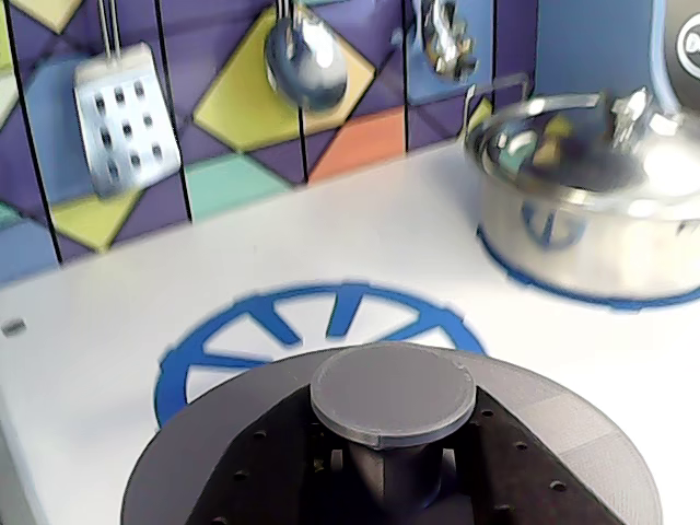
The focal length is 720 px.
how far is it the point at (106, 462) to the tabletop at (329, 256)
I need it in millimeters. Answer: 146 mm.
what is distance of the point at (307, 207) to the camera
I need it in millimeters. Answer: 375 mm.
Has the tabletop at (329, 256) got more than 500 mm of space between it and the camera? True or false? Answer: False.
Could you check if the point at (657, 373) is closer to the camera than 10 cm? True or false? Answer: False.
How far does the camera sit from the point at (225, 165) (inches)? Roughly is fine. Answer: 14 in.
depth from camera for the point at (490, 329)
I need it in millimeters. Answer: 272 mm.
